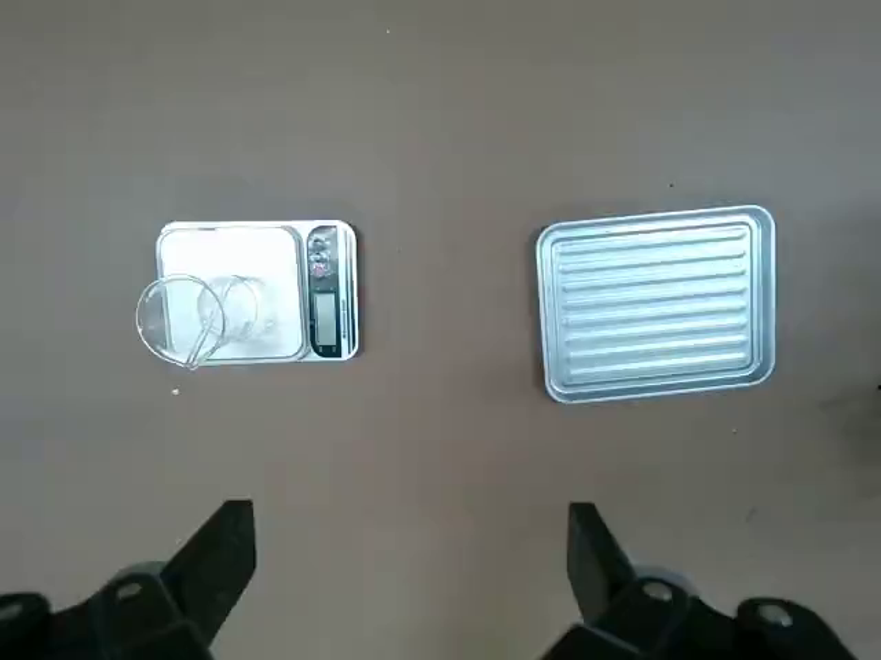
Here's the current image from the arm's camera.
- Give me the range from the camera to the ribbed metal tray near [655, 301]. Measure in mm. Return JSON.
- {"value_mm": 587}
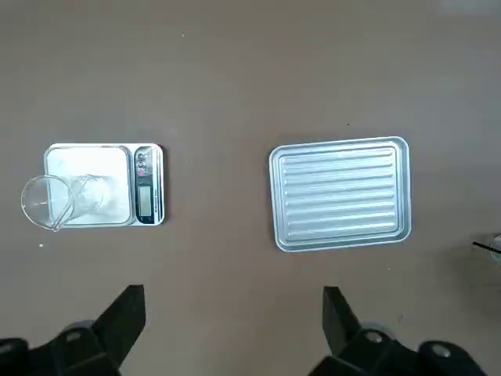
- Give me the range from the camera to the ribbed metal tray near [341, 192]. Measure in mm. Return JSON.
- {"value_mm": 568}
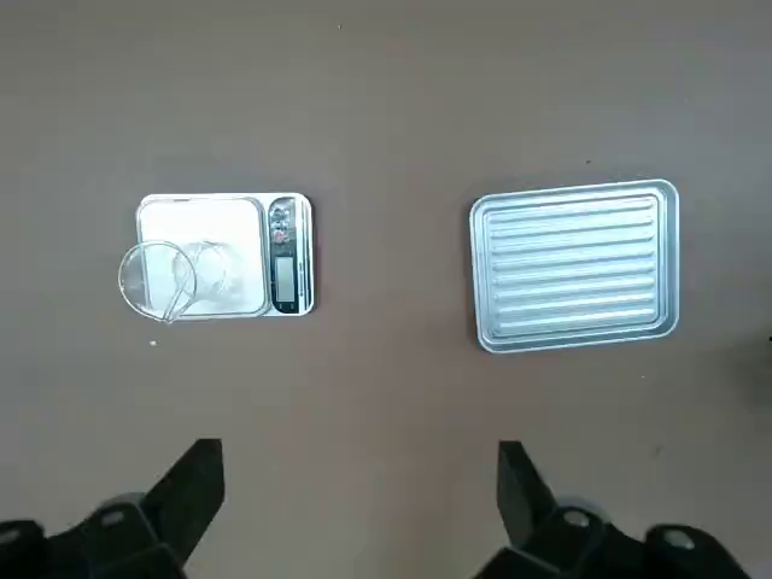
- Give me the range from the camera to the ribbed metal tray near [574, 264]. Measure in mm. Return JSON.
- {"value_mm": 587}
